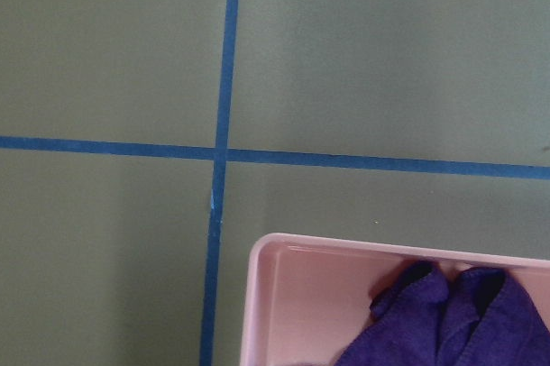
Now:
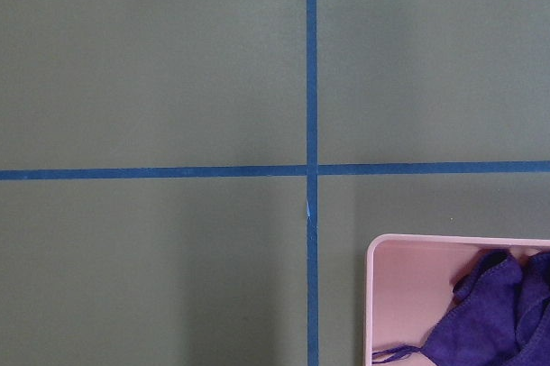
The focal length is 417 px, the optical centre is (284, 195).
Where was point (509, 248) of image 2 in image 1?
[439, 261]
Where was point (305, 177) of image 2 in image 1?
[212, 162]
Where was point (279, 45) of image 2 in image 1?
[195, 6]
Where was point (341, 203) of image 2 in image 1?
[251, 196]
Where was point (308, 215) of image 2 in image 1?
[212, 206]
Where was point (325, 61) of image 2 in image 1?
[246, 30]
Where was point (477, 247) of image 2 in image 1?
[401, 257]
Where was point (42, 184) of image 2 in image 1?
out of view
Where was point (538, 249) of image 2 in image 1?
[470, 264]
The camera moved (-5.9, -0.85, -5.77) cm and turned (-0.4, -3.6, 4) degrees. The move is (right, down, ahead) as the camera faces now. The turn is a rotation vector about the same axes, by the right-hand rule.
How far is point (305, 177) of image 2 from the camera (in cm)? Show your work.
Same point in image 1: (212, 162)
Lens distortion: small
Without the rotation = (212, 162) rotated by (0.4, 3.6, -4) degrees = (236, 164)
Disparity in x = 236 − 305 = -69 px
Pixels from centre = 236 − 284 = -48 px
Depth = (focal length × move right − pixels from centre × move ahead) / disparity = (417 × (-5.9) − (-48) × (-5.77)) / (-69) = (-2460.3 − 276.96) / (-69) = -2737.26 / (-69) = 39.7 cm
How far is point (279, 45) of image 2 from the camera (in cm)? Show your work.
Same point in image 1: (195, 6)
Lens distortion: small
Without the rotation = (195, 6) rotated by (0.4, 3.6, -4) degrees = (209, 11)
Disparity in x = 209 − 279 = -70 px
Pixels from centre = 209 − 284 = -75 px
Depth = (focal length × move right − pixels from centre × move ahead) / disparity = (417 × (-5.9) − (-75) × (-5.77)) / (-70) = (-2460.3 − 432.75) / (-70) = -2893.05 / (-70) = 41.3 cm
